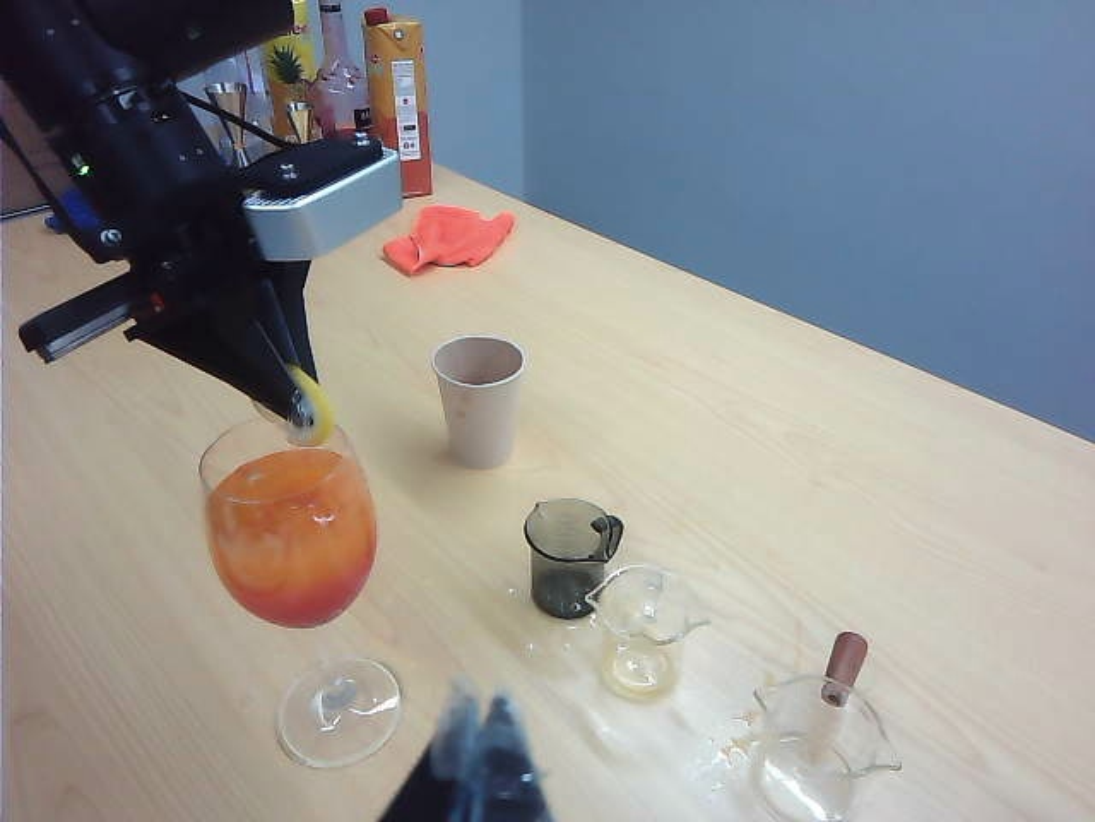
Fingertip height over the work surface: 34.3 cm
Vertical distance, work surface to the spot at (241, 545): 17.4 cm
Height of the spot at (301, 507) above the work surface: 18.4 cm
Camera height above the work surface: 43.0 cm
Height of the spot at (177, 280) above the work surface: 28.7 cm
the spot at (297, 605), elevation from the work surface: 14.1 cm
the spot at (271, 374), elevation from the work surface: 23.2 cm
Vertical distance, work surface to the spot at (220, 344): 24.6 cm
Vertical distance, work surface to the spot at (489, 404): 7.2 cm
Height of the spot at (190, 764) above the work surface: 0.0 cm
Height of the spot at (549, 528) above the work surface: 4.5 cm
